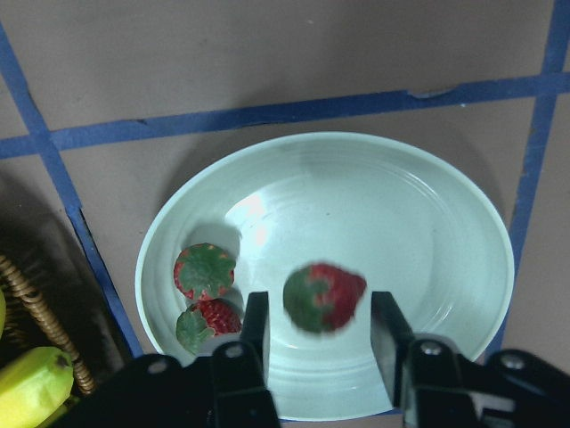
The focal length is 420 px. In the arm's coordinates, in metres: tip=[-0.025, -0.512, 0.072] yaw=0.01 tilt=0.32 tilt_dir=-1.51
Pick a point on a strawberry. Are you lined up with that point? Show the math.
Strawberry: at (323, 293)
Spot straight below the gripper: (322, 314)
Gap right in the picture ~ 0.001 m
Gap up in the picture ~ 0.009 m
Picture right, in the arm's axes = (cos(yaw), sin(yaw)) = (cos(0.01), sin(0.01)) = (1.000, 0.010)
Picture up, in the arm's axes = (-sin(yaw), cos(yaw)) = (-0.010, 1.000)
Move = gap right * picture right + gap up * picture up = 0.001 * (1.000, 0.010) + 0.009 * (-0.010, 1.000) = (0.001, 0.009) m
New position = tip + move = (-0.025, -0.512) + (0.001, 0.009) = (-0.024, -0.503) m
Distance to move = sqrt(0.001**2 + 0.009**2) = 0.009 m
Lined up (within 0.02 m)? 0.009 < 0.02, so yes
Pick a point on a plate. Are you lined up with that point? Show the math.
Plate: at (370, 205)
Spot straight below the gripper: (322, 314)
Gap right in the picture ~ 0.029 m
Gap up in the picture ~ 0.011 m
Picture right, in the arm's axes = (cos(yaw), sin(yaw)) = (cos(0.01), sin(0.01)) = (1.000, 0.010)
Picture up, in the arm's axes = (-sin(yaw), cos(yaw)) = (-0.010, 1.000)
Move = gap right * picture right + gap up * picture up = 0.029 * (1.000, 0.010) + 0.011 * (-0.010, 1.000) = (0.029, 0.011) m
New position = tip + move = (-0.025, -0.512) + (0.029, 0.011) = (0.004, -0.501) m
Distance to move = sqrt(0.029**2 + 0.011**2) = 0.031 m
Lined up (within 0.02 m)? 0.031 >= 0.02, so no
